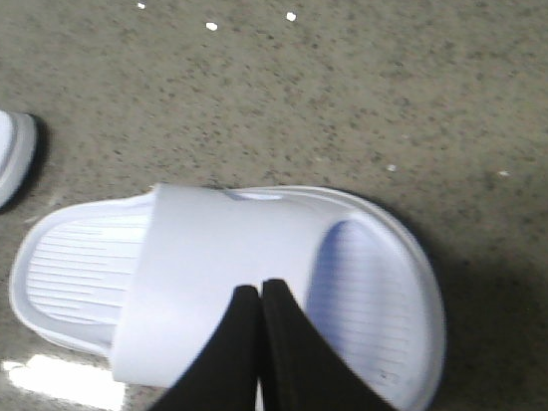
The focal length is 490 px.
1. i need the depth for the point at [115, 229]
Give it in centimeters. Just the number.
27.4
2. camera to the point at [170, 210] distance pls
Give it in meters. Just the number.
0.218
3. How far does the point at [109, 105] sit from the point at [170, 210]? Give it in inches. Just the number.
6.0
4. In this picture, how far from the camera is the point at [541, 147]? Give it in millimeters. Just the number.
209
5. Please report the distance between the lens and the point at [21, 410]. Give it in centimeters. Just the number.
29.2
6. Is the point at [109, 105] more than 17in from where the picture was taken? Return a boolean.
false
